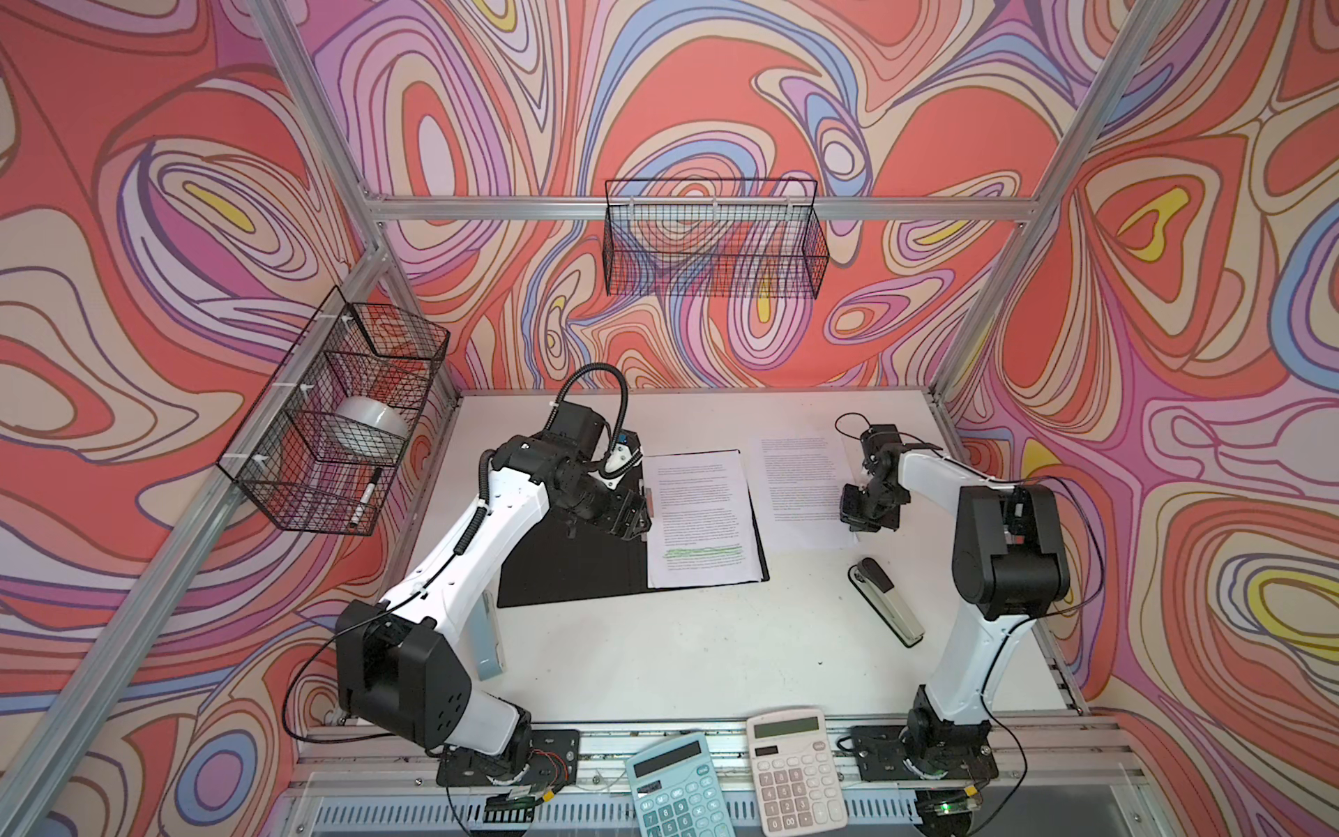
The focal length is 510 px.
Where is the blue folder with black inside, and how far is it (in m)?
(703, 528), 0.996 m
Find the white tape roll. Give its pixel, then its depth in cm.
(370, 409), 75.4 cm
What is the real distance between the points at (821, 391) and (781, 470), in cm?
30.7
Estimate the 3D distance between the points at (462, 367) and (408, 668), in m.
0.934
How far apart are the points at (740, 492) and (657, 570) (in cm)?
24.2
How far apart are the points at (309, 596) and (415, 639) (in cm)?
52.7
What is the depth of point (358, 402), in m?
0.754
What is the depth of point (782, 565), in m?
0.948
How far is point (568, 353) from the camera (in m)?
1.196
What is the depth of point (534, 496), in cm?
53.3
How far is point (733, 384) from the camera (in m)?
1.280
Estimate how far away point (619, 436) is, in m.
0.731
